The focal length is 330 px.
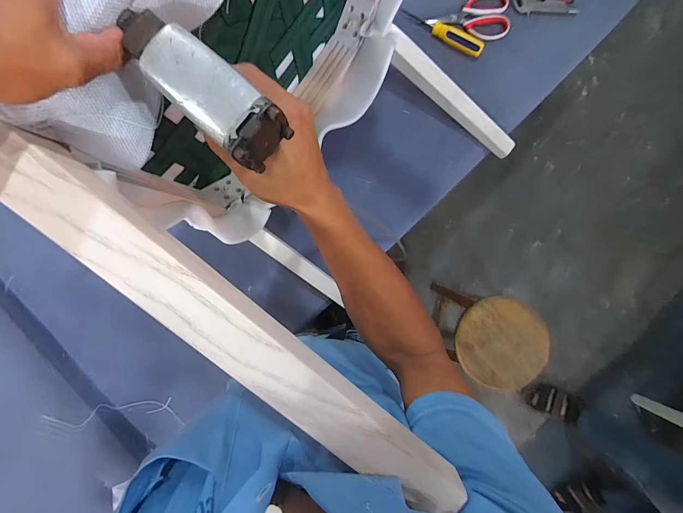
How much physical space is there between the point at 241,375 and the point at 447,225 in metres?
1.343

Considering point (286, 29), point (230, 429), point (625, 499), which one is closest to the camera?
point (230, 429)

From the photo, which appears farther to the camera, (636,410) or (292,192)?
(636,410)

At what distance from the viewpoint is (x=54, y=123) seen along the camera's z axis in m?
0.234

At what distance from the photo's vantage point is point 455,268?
1.425 metres

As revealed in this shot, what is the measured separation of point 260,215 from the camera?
24.07 inches

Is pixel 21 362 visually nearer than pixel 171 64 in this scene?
No

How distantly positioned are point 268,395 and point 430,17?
83.5cm

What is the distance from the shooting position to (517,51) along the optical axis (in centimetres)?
72.0

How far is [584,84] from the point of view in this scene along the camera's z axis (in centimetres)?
148.3

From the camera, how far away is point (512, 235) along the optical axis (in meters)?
1.430

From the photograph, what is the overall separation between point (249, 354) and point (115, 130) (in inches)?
7.63

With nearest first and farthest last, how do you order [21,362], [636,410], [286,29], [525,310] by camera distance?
[286,29]
[21,362]
[525,310]
[636,410]

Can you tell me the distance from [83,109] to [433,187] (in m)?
0.630

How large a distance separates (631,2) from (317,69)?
714 mm

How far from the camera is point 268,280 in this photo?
2.382 feet

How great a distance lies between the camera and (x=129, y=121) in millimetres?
253

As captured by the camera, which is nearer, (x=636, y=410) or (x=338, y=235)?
(x=338, y=235)

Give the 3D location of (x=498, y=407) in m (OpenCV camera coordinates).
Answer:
(0.657, 0.629, 1.388)

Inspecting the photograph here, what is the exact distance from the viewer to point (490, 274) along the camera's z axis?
57.13 inches

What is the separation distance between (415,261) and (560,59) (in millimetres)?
844

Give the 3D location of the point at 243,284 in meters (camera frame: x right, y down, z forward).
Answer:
(-0.212, 0.060, 0.723)

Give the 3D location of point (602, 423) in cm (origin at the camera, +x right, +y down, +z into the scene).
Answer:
(88.2, 56.4, 112.3)
